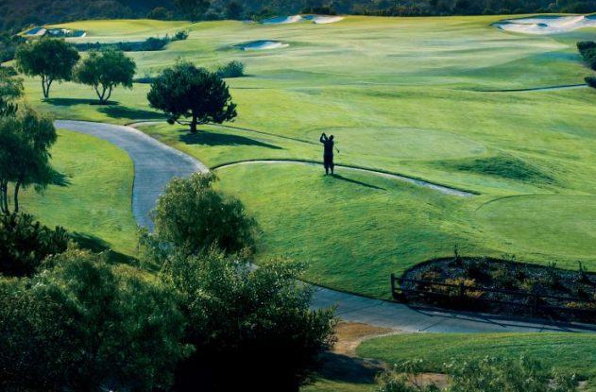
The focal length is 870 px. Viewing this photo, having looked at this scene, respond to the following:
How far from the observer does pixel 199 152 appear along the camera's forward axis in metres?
67.5

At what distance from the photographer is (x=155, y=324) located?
2226 cm

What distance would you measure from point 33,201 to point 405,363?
4199cm

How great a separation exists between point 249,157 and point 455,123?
945 inches

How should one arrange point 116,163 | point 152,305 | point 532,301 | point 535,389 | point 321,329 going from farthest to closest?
point 116,163 → point 532,301 → point 321,329 → point 152,305 → point 535,389

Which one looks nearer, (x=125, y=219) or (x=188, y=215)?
(x=188, y=215)

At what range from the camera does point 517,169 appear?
63621mm

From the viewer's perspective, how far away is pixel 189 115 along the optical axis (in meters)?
74.1

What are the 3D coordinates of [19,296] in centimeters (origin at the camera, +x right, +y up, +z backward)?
(-692, -249, -2141)

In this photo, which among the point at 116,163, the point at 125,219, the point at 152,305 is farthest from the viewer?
the point at 116,163

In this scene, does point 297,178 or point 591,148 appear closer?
point 297,178

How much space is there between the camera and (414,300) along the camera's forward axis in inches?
1573

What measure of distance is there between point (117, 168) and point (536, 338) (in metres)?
39.0

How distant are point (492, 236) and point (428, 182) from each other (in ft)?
38.2

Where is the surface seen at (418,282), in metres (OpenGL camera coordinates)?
(5.58, -4.01, -40.01)

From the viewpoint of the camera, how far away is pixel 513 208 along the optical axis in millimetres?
51346

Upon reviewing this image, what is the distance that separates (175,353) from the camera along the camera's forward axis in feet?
74.7

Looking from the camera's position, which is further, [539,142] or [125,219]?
[539,142]

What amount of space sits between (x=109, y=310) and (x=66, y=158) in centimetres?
4737

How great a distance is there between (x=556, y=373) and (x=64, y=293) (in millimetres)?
11751

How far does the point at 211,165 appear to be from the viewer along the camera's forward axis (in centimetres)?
6338

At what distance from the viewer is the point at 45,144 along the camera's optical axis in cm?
5100

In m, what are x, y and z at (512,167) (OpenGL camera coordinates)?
(15.71, 2.07, -63.78)
